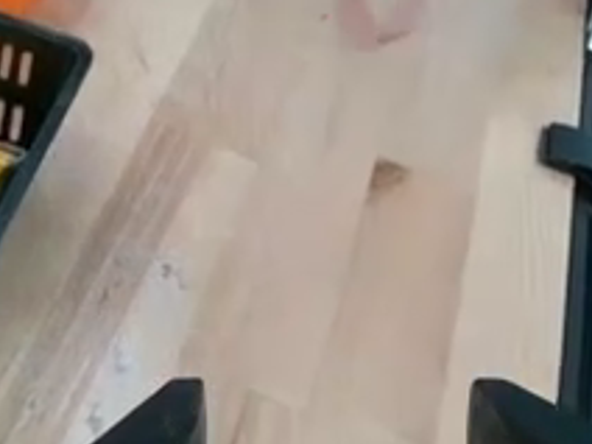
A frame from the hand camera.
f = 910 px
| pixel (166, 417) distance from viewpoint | 92 mm |
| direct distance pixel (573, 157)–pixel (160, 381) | 228 mm |
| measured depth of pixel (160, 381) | 297 mm |
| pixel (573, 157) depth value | 423 mm |
